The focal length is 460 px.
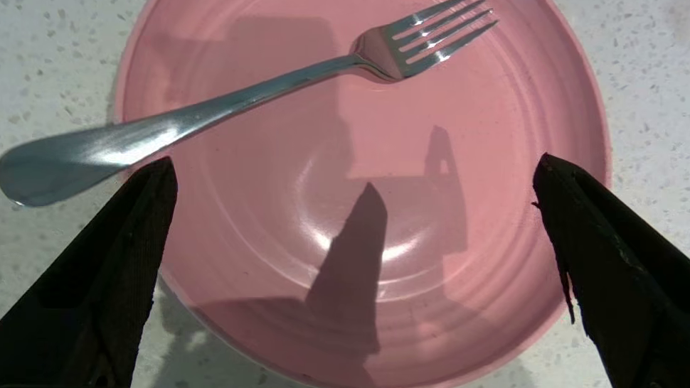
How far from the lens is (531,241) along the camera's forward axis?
20.1 centimetres

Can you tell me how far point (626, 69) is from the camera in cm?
25.2

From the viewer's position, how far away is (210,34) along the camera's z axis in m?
0.18

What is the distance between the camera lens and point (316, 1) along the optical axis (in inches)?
7.70

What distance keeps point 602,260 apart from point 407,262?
0.10m

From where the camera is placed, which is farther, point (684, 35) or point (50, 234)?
point (684, 35)

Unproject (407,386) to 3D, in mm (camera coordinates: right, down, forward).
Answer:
(21, 65, 158)

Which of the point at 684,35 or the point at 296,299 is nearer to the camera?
the point at 296,299

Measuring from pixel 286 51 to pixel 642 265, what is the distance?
0.15 m

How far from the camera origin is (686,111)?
25.9 centimetres

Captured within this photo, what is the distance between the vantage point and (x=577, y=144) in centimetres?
20.8

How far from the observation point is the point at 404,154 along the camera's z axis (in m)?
0.20

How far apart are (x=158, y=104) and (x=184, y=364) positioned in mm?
95

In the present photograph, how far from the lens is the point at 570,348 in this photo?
0.21 metres

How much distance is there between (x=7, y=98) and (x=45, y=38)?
0.03 m

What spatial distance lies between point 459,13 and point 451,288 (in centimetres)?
12.2

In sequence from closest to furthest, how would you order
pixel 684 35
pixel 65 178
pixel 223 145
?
pixel 65 178 → pixel 223 145 → pixel 684 35

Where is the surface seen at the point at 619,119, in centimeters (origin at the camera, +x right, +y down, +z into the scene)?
(13.9, -3.8, 24.5)

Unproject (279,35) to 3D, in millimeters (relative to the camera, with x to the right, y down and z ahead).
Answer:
(-27, -66, 189)

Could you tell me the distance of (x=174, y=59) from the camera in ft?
0.55

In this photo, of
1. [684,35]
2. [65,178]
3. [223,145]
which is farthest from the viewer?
[684,35]

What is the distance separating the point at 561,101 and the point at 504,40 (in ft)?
0.12
